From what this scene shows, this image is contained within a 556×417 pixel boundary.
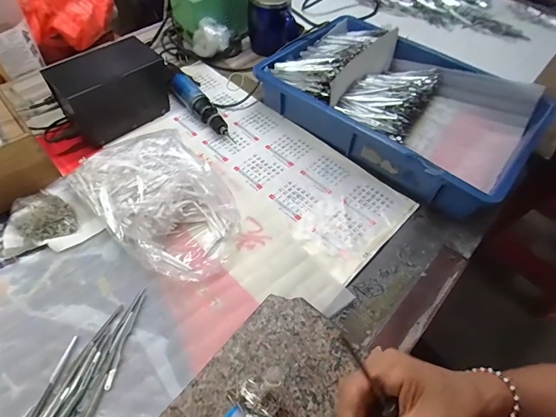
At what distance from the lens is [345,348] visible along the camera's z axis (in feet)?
1.164

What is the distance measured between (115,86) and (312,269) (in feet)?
1.588

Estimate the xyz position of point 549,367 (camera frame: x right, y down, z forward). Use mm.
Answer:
(277, 163, 346)

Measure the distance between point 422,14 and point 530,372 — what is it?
908 millimetres

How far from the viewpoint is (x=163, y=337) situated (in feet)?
1.263

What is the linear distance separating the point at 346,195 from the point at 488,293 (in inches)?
35.57

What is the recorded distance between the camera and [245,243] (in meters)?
0.462

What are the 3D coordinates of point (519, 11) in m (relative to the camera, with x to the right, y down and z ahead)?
(0.719, -0.587, 1.005)

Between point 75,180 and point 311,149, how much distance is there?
367 millimetres

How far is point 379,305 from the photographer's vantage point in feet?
1.371

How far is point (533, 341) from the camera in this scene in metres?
1.089

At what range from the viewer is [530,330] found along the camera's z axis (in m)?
1.089

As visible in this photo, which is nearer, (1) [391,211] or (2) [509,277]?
(1) [391,211]

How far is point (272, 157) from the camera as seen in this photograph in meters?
0.564

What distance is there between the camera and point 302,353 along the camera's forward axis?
351 millimetres

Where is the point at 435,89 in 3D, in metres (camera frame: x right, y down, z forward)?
(0.302, -0.229, 0.646)

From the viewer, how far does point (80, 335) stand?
1.253 ft

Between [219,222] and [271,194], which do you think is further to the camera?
[271,194]

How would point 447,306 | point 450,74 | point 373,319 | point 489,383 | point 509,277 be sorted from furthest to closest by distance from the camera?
point 447,306
point 509,277
point 450,74
point 373,319
point 489,383

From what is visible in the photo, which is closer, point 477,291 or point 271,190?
point 271,190

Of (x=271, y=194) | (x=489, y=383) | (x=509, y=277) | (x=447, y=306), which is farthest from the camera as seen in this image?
(x=447, y=306)

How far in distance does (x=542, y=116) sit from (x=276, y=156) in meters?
0.456

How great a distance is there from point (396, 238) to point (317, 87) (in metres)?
0.277
